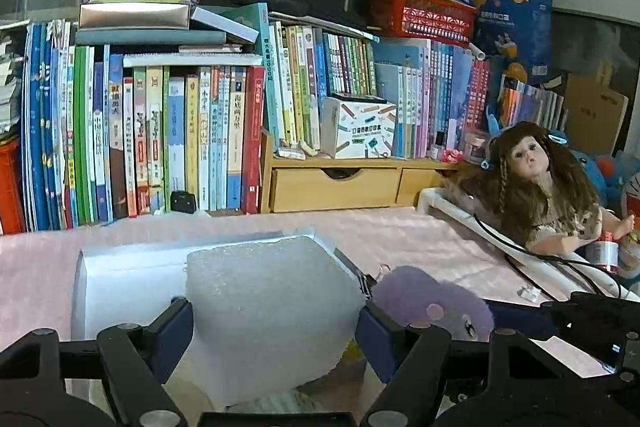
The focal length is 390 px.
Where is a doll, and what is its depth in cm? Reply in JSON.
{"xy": [540, 196], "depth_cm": 48.8}
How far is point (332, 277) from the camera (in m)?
0.15
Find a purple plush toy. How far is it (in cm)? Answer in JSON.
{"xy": [410, 295], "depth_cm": 18.2}
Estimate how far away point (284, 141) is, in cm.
65.3
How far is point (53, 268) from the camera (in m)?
0.41
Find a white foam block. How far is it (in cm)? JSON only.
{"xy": [277, 309], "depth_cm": 13.2}
